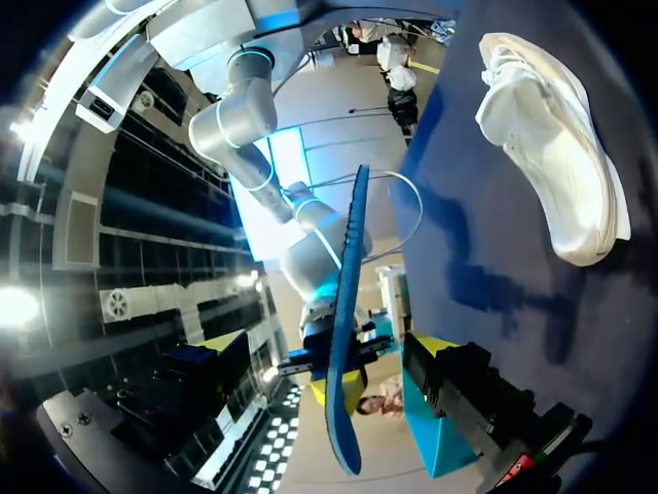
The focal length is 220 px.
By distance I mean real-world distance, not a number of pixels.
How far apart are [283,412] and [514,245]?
6760 mm

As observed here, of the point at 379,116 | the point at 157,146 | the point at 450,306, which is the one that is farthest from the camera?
the point at 157,146

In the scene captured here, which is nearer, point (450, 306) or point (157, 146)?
point (450, 306)

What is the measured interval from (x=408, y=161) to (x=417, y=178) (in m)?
0.089

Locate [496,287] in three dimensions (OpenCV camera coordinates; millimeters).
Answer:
(324, 68, 321)

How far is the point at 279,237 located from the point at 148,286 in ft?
10.465

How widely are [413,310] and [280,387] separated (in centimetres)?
685.2

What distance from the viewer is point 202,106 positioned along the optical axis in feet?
13.698

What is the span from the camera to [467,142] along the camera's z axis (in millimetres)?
326

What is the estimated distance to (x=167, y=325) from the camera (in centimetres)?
317.5

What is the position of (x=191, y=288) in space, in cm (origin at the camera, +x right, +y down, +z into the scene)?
(-289.8, 78.4, 397.4)

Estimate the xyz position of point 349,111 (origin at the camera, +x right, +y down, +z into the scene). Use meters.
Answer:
(0.249, -1.587, 2.087)

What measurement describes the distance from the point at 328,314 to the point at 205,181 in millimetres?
5652

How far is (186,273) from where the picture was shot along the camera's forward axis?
391.3 centimetres

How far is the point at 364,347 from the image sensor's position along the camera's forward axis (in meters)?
0.230

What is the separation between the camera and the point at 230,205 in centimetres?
557.4

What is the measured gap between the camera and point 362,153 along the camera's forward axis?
2135mm

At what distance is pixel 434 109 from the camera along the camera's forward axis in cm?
39.7

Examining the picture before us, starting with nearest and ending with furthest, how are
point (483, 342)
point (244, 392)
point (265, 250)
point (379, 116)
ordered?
point (483, 342) < point (265, 250) < point (379, 116) < point (244, 392)

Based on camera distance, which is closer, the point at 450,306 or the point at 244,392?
the point at 450,306

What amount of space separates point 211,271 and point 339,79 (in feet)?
15.239

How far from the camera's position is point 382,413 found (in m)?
1.471

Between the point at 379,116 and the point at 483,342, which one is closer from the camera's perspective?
the point at 483,342
